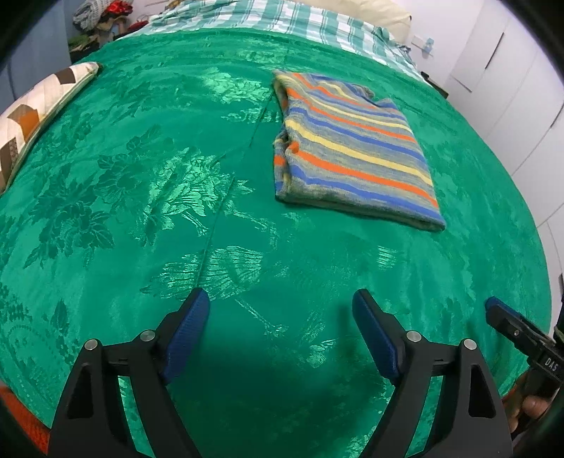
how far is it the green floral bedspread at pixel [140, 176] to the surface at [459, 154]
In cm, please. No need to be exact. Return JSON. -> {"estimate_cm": 52}
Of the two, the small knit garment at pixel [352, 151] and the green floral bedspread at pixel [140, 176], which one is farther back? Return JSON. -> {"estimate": "small knit garment"}
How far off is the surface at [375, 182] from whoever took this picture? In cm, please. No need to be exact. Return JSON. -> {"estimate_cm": 18}
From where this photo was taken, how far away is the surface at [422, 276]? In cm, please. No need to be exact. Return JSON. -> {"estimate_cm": 15}
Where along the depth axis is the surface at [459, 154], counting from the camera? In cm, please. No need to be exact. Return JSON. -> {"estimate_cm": 31}
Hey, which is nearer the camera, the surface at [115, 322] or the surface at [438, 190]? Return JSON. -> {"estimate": "surface at [115, 322]"}
